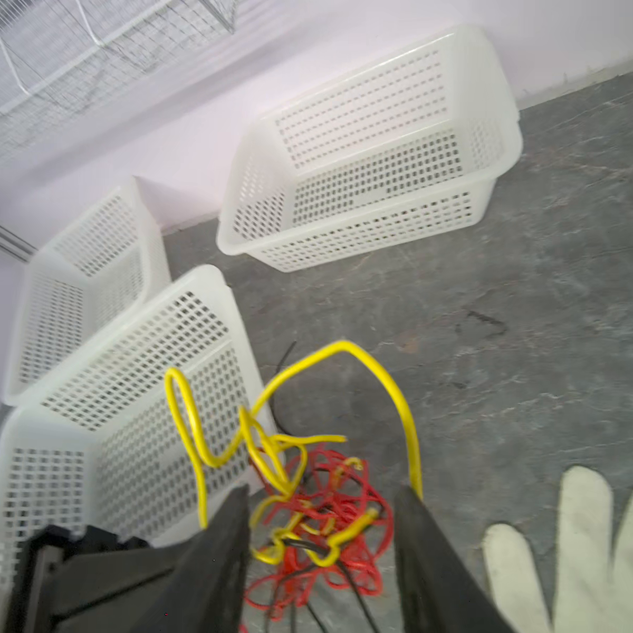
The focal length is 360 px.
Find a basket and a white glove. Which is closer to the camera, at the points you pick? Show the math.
Basket: pixel (366, 168), depth ≈ 55.0 cm
White glove: pixel (612, 592), depth ≈ 23.9 cm
Depths: 23.9 < 55.0
Closer: white glove
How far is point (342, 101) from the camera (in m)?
0.52
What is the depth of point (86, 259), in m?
0.72
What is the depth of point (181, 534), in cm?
33.7
